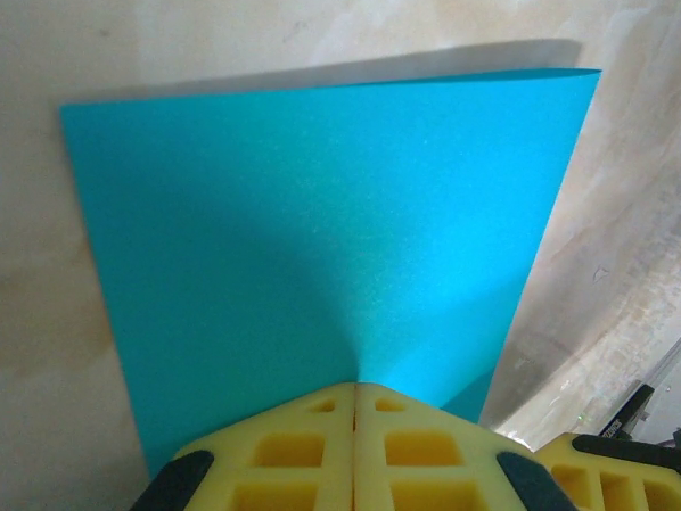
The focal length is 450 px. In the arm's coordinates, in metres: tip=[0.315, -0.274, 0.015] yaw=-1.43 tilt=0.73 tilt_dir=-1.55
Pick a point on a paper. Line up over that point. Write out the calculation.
Paper: pixel (295, 242)
Where the gripper would land: (350, 401)
Error right in the picture ≈ -0.012 m
Error up in the picture ≈ 0.044 m
Picture right, in the arm's axes = (cos(yaw), sin(yaw)) = (cos(-1.43), sin(-1.43)) = (0.140, -0.990)
Picture up, in the arm's axes = (-sin(yaw), cos(yaw)) = (0.990, 0.140)
Move = error right · picture right + error up · picture up = -0.012 · (0.140, -0.990) + 0.044 · (0.990, 0.140) = (0.042, 0.018) m
Goal = tip + move = (0.315, -0.274) + (0.042, 0.018) = (0.357, -0.256) m
Distance to move = √(0.042² + 0.018²) = 0.046 m
Lined up before the move (within 0.02 m)? 0.046 ≥ 0.02, so no
